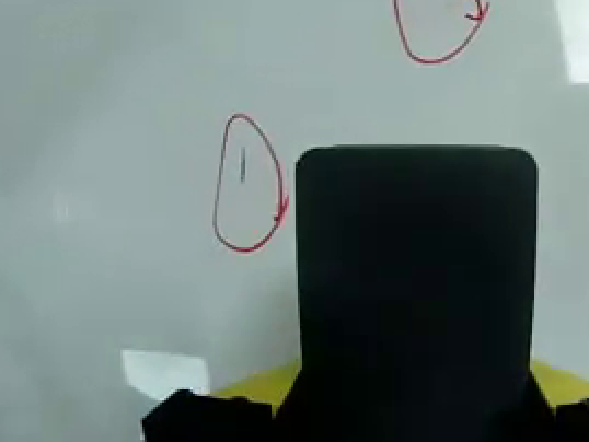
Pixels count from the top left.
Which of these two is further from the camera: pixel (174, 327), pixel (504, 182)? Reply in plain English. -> Of pixel (174, 327) and pixel (504, 182), the camera is farther from pixel (174, 327).
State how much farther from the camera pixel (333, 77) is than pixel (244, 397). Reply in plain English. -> Pixel (333, 77) sits deeper in the scene than pixel (244, 397), by 0.119 m.
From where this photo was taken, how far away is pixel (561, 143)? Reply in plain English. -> The scene depth at pixel (561, 143) is 0.185 m.
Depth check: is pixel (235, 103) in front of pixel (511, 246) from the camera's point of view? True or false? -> false
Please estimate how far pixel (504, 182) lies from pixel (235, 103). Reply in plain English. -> Pixel (504, 182) and pixel (235, 103) sit about 0.175 m from each other.
